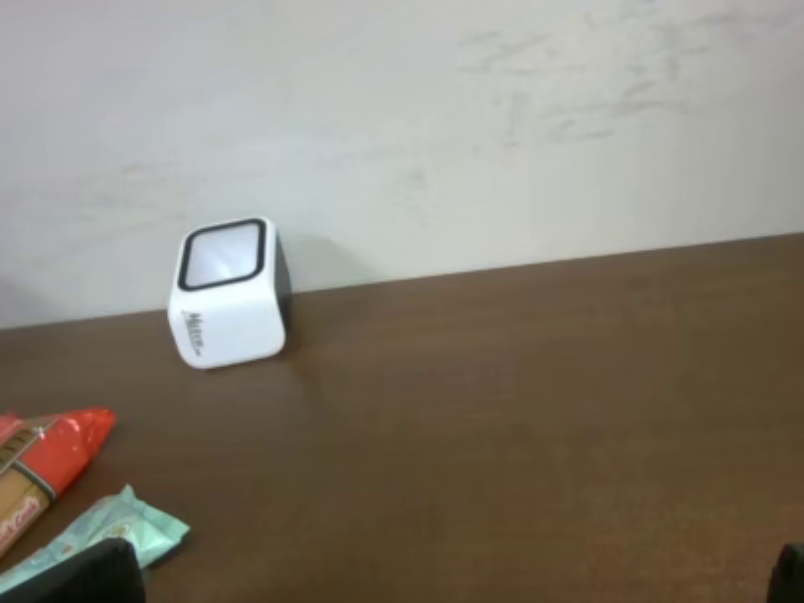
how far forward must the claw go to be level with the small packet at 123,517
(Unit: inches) 7.4 in
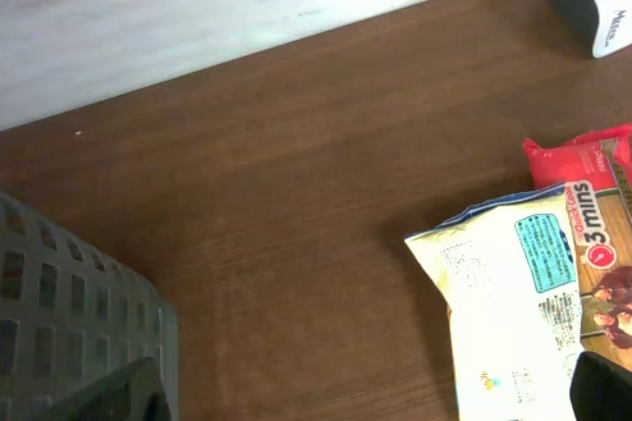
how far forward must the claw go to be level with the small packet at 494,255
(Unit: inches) 8.4 in
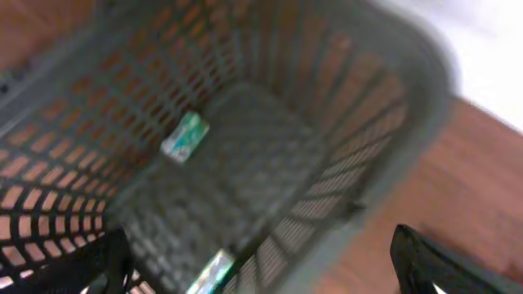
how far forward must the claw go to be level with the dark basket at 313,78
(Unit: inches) 11.1 in
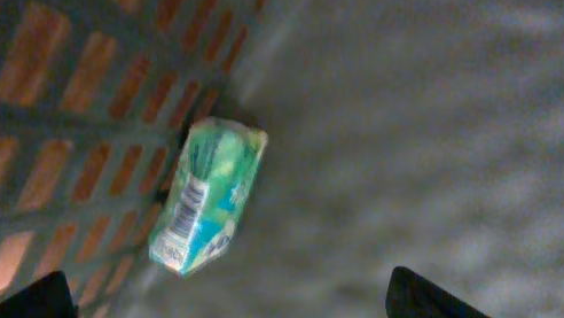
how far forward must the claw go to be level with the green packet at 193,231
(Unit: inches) 2.7 in
